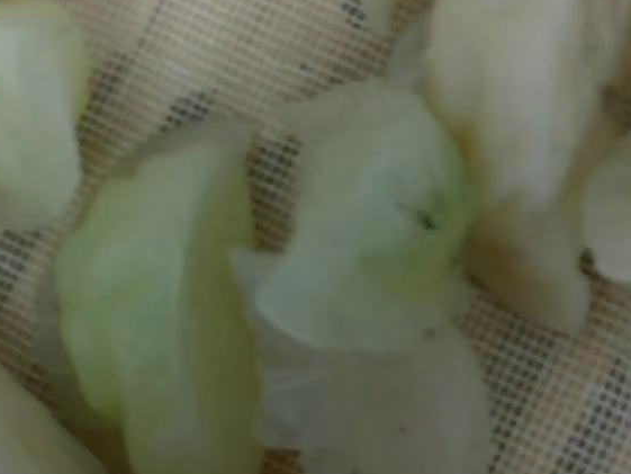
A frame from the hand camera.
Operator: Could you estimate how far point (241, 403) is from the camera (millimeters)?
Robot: approximately 119 millimeters
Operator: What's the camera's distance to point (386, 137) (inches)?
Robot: approximately 4.8 inches
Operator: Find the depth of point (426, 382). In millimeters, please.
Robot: approximately 122 millimeters
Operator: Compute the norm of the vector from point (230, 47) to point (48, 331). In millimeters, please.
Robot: approximately 47 millimeters
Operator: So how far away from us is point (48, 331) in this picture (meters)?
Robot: approximately 0.135 meters
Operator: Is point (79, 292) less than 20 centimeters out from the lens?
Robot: yep
